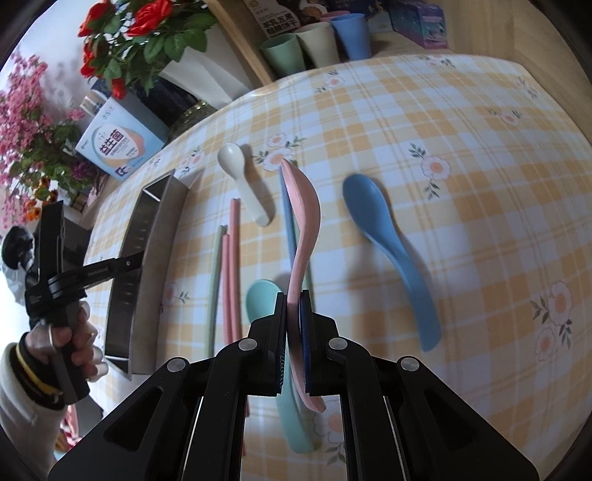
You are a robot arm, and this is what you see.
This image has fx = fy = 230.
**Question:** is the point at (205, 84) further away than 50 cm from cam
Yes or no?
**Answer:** no

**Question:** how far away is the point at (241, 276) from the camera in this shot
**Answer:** around 21.4 cm

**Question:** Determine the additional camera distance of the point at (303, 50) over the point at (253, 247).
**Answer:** around 9.3 cm

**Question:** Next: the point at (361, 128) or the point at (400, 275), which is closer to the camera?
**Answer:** the point at (400, 275)

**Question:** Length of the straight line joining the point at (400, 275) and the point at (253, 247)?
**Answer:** around 13.7 cm

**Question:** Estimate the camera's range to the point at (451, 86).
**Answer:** around 20.3 cm

